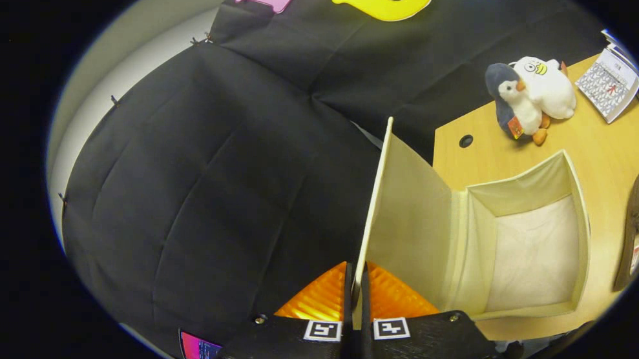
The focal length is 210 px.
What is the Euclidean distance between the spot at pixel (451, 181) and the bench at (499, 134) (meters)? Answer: Approximately 0.229 meters
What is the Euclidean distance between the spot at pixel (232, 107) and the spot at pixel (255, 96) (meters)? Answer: Approximately 0.111 meters
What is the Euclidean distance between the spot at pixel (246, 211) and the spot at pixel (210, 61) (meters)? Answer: Approximately 0.762 meters
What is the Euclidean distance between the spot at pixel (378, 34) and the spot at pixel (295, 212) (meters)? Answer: Approximately 0.785 meters
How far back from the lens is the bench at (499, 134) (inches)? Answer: Approximately 17.1 inches
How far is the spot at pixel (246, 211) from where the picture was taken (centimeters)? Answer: Approximately 65.4 centimeters
